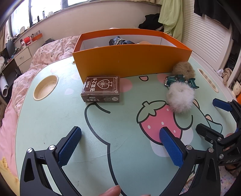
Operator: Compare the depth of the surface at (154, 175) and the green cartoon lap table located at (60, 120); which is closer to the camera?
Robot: The surface at (154, 175) is nearer.
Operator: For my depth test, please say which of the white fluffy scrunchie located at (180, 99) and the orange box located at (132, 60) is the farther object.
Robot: The orange box, by depth.
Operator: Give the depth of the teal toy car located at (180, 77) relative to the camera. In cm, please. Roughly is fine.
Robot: Maybe 14 centimetres.
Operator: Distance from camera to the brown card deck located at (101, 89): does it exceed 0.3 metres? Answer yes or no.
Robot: no
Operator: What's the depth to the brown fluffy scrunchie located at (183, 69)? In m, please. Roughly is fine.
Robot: I'd say 0.14 metres.
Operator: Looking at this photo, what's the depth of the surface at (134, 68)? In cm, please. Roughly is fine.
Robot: Maybe 15 centimetres.
